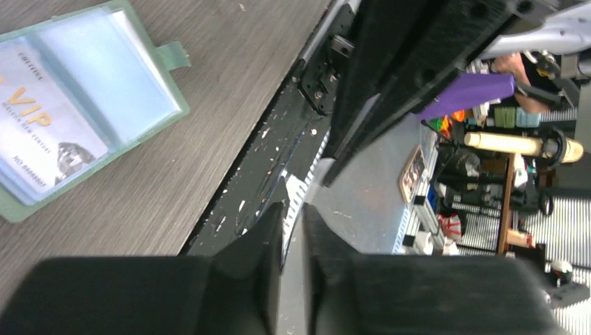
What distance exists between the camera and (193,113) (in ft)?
0.989

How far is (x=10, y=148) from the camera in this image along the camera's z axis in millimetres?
192

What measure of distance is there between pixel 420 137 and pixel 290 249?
0.543 meters

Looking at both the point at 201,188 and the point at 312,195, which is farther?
the point at 312,195

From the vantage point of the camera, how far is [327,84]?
453 millimetres

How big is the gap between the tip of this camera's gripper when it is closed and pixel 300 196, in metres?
0.283

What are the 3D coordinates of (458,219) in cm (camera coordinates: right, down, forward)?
(199.1, 62.4, 364.6)

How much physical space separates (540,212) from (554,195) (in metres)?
0.252

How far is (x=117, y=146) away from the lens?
9.44 inches

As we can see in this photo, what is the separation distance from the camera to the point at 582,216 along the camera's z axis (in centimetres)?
326.0

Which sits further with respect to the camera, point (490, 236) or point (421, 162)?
point (490, 236)

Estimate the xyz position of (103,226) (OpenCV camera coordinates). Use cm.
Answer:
(-15.7, 4.7, 24.3)

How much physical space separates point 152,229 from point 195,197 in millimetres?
51

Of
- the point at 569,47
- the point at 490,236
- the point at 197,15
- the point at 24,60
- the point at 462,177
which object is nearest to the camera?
the point at 24,60

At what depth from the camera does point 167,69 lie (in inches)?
10.93

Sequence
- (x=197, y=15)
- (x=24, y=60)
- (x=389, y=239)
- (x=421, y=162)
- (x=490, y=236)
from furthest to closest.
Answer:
(x=490, y=236), (x=421, y=162), (x=389, y=239), (x=197, y=15), (x=24, y=60)

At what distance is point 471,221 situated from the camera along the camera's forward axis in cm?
366.3

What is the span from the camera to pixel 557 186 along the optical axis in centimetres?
344.0

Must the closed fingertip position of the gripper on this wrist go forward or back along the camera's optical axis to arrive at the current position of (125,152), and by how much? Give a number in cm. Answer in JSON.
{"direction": "forward", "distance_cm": 10.6}

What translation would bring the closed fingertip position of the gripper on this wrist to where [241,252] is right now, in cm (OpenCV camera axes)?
(-1.1, 0.4, -6.8)

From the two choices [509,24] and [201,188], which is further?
[201,188]

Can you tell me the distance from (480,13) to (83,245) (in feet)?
0.962

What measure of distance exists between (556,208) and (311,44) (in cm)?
422.8

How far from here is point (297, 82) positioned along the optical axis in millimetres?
418

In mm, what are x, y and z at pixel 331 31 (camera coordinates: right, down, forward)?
(55, -211, 464)

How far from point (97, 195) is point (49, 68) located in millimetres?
97

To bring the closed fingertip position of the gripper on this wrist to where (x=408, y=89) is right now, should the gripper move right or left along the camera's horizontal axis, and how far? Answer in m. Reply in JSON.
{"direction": "right", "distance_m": 0.058}
